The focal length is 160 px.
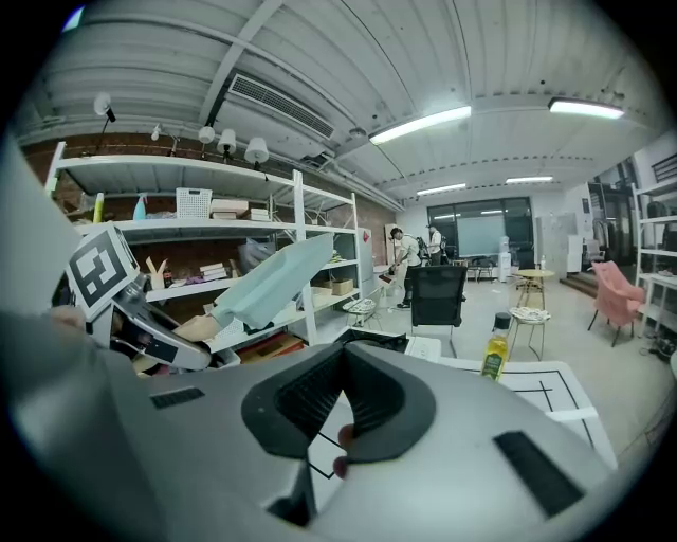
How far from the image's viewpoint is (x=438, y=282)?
1.282 m

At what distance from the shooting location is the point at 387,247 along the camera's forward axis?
4681mm

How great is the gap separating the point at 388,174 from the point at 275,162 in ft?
8.521

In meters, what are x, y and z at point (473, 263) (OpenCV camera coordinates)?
(4.088, -0.129, 4.170)

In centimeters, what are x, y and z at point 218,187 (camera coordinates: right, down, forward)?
(-114.0, -73.1, 116.8)

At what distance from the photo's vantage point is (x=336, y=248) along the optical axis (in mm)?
2572

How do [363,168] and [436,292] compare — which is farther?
[363,168]

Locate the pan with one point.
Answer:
[269,281]

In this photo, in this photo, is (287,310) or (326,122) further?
(326,122)

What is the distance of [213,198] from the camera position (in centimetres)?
126.4

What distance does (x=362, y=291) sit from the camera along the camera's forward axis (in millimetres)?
2355

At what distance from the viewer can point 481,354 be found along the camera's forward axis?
1.272m

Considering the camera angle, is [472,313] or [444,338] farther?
[472,313]

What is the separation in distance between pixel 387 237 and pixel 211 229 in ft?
14.406

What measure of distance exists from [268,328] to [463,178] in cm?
501.2

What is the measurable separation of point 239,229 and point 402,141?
2754mm

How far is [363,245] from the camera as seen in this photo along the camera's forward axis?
8.150 ft

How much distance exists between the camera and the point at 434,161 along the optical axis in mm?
2695
